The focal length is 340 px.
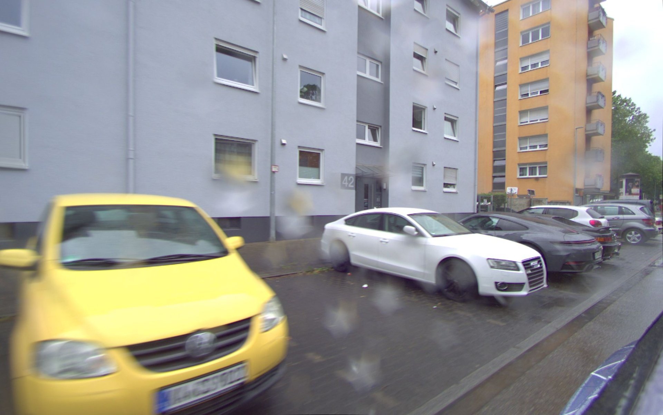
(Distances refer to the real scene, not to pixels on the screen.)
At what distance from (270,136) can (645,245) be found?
14.3 meters

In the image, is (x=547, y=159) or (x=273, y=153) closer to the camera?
(x=273, y=153)

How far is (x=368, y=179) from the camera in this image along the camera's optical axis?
14.7 meters

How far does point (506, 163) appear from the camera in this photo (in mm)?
38266

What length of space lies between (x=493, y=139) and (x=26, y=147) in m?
41.2

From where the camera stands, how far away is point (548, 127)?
1377 inches

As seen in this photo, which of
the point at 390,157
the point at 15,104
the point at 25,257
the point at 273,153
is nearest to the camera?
the point at 25,257

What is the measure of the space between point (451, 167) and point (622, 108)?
4924 cm

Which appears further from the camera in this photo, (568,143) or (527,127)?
(527,127)

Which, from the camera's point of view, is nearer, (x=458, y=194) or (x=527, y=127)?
(x=458, y=194)

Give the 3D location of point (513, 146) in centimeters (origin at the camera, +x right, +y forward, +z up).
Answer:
(2042, 3760, 599)

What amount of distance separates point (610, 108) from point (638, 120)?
12.6 m

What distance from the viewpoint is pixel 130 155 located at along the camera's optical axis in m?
8.56

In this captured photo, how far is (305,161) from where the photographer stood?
1508 cm

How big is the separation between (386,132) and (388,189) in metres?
2.44

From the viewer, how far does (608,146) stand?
131 ft

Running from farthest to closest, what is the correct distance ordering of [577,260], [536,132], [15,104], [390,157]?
[536,132]
[390,157]
[15,104]
[577,260]

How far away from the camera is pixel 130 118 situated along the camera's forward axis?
857 centimetres

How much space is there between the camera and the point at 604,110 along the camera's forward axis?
39408 millimetres

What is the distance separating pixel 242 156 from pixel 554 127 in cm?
3540

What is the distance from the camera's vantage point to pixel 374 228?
6940 mm

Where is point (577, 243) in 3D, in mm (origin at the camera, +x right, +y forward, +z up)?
(4786, 6552, -743)

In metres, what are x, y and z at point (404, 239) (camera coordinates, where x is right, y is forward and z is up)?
(1.40, 6.22, -0.63)
